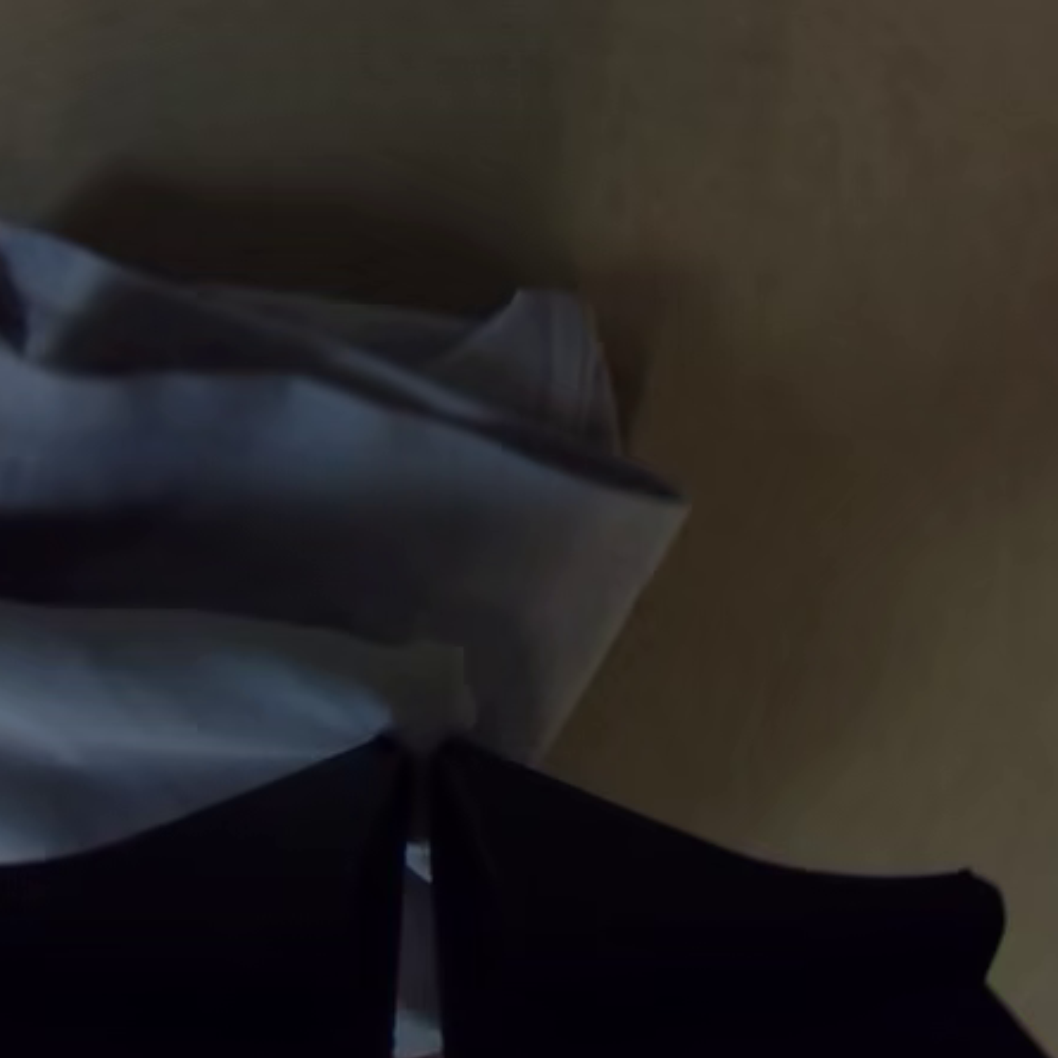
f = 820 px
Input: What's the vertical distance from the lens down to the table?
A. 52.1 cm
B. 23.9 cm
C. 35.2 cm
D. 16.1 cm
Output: D.
